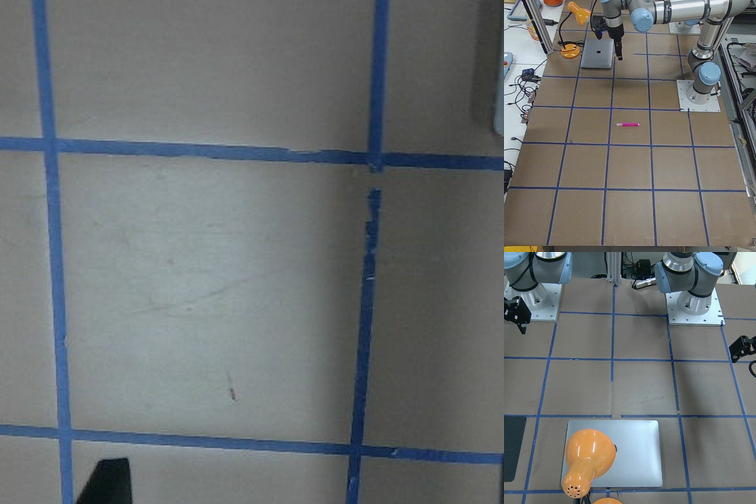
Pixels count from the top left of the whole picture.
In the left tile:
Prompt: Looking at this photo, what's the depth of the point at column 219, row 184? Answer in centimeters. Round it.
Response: Close to 43 centimeters.

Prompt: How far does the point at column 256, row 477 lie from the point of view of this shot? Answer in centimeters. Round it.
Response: That's 51 centimeters.

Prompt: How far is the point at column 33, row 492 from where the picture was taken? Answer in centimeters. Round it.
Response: Close to 52 centimeters.

